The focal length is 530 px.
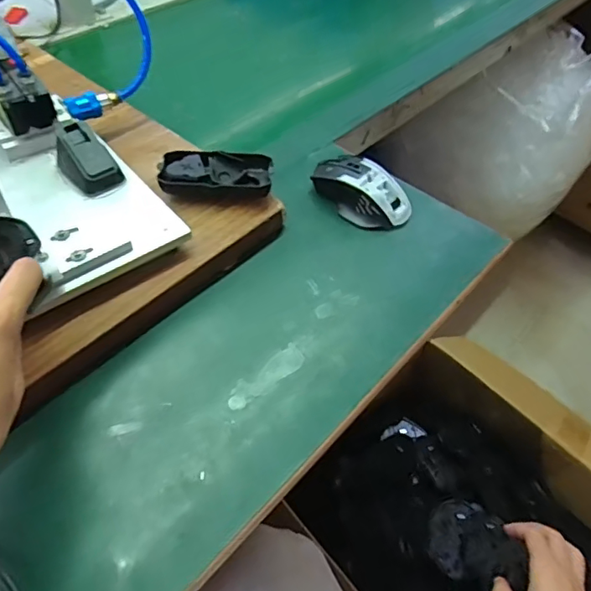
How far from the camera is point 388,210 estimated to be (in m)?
0.546

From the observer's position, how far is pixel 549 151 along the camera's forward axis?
1.014 m

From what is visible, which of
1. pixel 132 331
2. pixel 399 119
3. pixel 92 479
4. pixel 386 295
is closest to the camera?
pixel 92 479

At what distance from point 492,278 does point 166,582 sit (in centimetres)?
122.2

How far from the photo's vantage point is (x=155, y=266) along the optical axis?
1.516 ft

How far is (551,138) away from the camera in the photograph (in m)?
0.993

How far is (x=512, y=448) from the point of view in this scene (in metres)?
0.846

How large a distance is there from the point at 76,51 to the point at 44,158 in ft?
1.332

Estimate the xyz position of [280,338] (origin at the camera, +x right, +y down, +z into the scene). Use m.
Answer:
(-0.013, 0.037, 0.464)

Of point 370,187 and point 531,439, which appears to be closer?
point 370,187

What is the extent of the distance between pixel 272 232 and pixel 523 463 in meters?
0.600

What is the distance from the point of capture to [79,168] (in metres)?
0.483

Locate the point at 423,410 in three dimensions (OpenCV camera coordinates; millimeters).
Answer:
(219, 196, 908)

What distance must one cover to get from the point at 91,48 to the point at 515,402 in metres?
0.877

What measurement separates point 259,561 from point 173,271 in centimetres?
26.4

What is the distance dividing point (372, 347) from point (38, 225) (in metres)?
0.302

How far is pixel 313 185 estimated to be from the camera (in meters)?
0.588

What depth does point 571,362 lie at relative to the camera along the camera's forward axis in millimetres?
1377

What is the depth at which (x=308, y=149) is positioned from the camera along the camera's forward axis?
62.7 centimetres

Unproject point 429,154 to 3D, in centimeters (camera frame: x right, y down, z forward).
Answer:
(27.5, -28.9, 108.1)

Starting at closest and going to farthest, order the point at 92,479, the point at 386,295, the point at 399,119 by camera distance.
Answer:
the point at 92,479
the point at 386,295
the point at 399,119

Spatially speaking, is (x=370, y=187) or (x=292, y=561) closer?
(x=292, y=561)

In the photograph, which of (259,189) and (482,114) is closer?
(259,189)
